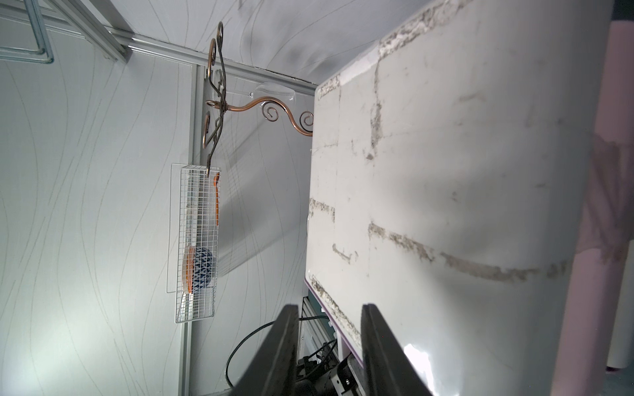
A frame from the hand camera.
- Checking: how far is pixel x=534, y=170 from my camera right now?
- Close to 7.3 centimeters.
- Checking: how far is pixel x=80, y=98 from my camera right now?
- Close to 57.3 centimeters.
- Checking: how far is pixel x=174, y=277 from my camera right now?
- Close to 70.3 centimeters.
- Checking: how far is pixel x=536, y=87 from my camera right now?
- Close to 7.1 centimeters.
